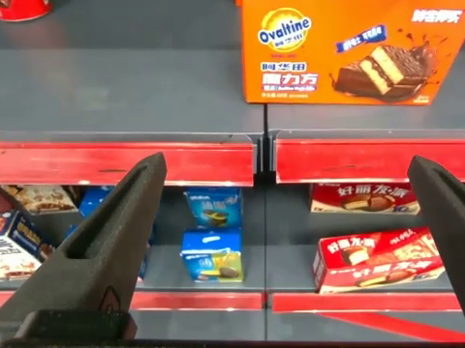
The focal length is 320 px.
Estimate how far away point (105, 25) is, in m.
0.392
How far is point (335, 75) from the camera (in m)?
0.280
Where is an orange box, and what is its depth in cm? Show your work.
Pixel: (351, 51)
Edges: (243, 52), (457, 52)
Span in pixels = 457 - 243 = 214 px
Actual span ≈ 17.7 cm
Distance from the camera = focal length × actual span / span in pixels = 320 × 17.7 / 214 = 26.5 cm
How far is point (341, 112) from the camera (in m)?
0.298
